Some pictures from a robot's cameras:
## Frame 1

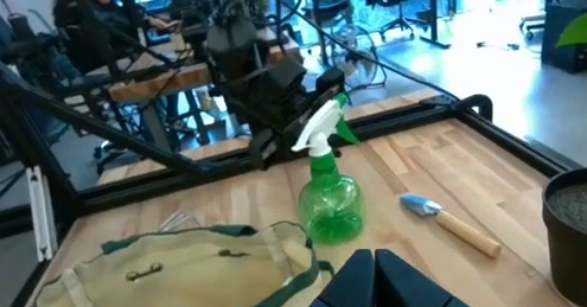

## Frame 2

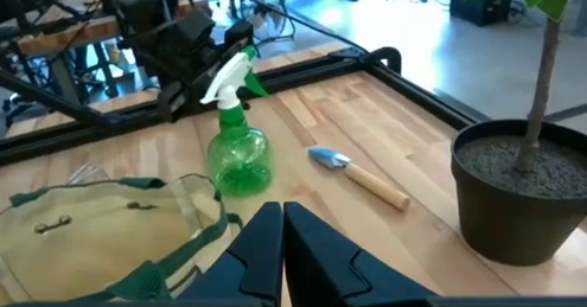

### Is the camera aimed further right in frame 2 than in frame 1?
yes

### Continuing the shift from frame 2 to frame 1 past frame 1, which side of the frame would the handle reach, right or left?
right

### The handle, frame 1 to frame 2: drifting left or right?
left

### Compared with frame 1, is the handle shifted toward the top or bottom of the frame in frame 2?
top

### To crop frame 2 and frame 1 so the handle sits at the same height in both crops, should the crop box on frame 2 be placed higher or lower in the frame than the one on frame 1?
higher

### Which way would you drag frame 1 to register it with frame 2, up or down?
up

